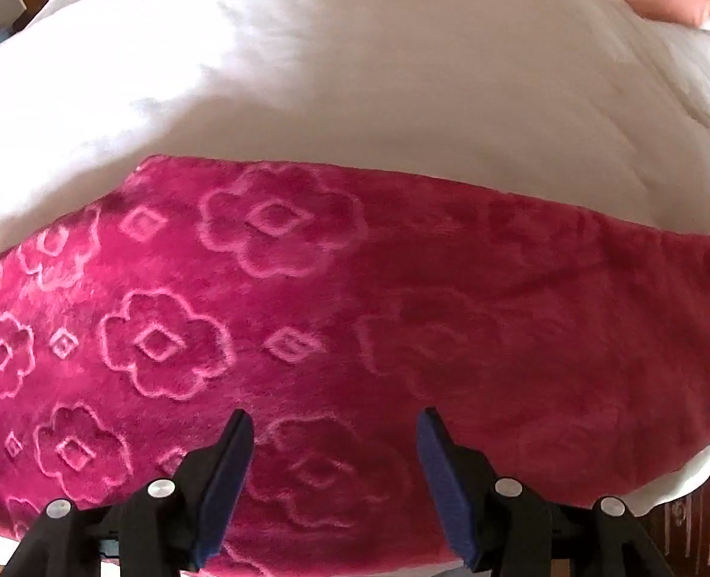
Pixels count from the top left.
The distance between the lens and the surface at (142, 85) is 302 mm.
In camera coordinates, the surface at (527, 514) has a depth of 65 mm.
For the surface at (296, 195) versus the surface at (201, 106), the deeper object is the surface at (201, 106).
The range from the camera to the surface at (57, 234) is 209 mm.
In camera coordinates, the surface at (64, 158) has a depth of 287 mm.
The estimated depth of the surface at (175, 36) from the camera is 311 mm.
